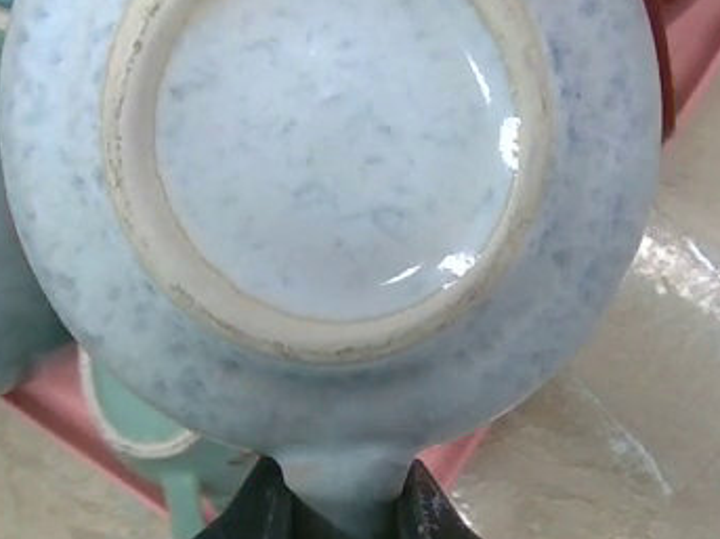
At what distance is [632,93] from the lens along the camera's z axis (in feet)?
0.355

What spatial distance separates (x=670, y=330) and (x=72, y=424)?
8.24 inches

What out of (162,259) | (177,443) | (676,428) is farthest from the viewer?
(676,428)

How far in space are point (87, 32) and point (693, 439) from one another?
0.732ft

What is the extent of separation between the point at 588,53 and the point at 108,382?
16.8 centimetres

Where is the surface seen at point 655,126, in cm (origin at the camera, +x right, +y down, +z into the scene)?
(3.9, -1.9, 11.1)

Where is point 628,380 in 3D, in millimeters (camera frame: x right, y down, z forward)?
(86, 36, 262)

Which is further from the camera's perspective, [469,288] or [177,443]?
[177,443]

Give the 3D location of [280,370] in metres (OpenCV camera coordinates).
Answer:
(-0.010, 0.013, 0.105)

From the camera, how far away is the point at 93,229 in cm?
10.4

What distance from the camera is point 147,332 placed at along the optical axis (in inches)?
4.19

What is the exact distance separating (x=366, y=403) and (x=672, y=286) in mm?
181

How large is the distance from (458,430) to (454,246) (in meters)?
0.031

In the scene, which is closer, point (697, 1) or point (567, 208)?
point (567, 208)

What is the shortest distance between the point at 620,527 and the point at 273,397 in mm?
191

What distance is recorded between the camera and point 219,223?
0.098 meters

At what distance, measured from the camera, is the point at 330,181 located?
3.85 inches

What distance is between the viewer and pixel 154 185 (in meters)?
0.098

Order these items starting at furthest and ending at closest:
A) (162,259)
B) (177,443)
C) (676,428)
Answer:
(676,428)
(177,443)
(162,259)

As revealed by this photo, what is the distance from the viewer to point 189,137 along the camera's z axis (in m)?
0.098

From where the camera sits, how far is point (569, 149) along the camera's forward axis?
4.02 inches

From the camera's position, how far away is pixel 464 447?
263 mm

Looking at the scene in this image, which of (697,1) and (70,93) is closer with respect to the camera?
(70,93)
